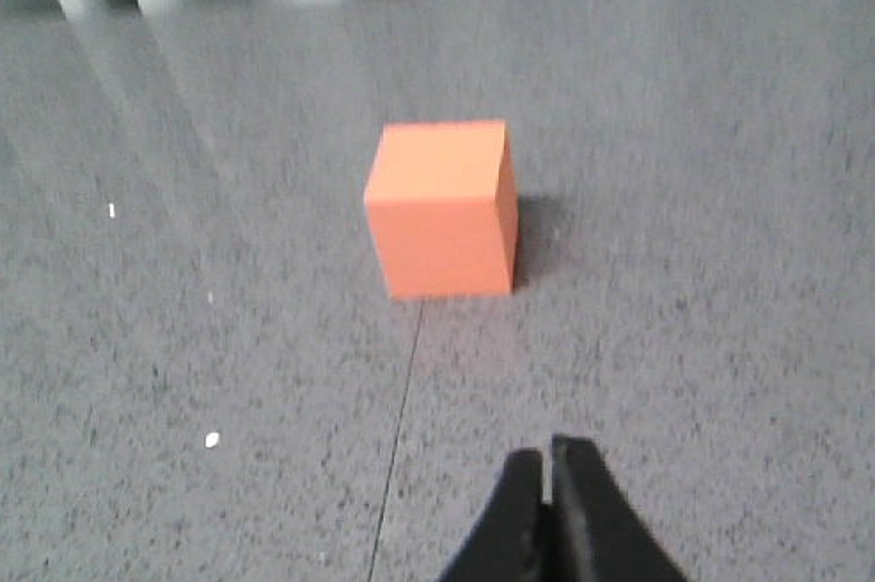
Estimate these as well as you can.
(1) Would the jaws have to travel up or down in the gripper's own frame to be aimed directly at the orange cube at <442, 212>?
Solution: down
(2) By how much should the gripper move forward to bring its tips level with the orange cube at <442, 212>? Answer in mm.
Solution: 276
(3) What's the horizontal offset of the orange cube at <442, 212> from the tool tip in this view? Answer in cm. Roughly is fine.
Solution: left by 5
